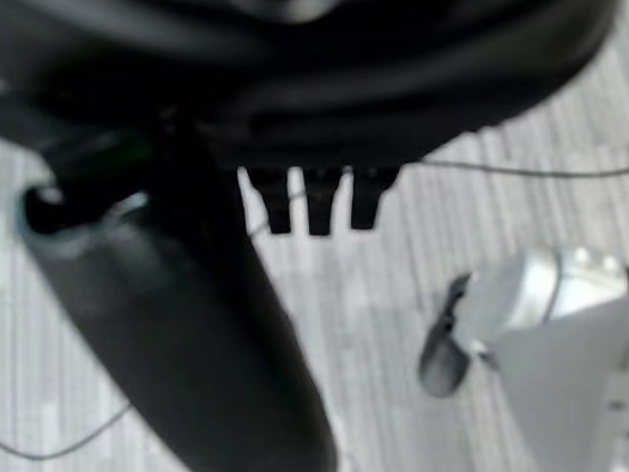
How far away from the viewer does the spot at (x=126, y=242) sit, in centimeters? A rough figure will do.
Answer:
The spot at (x=126, y=242) sits about 6 centimeters away.
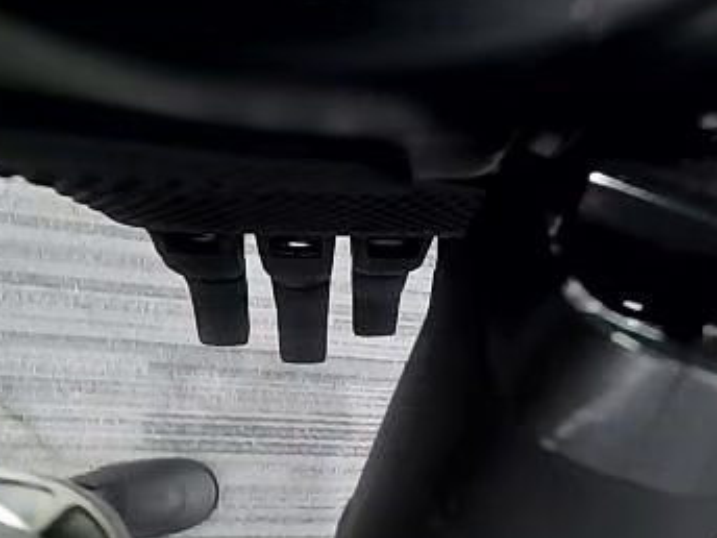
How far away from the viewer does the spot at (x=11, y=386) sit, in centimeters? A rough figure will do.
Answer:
The spot at (x=11, y=386) sits about 57 centimeters away.
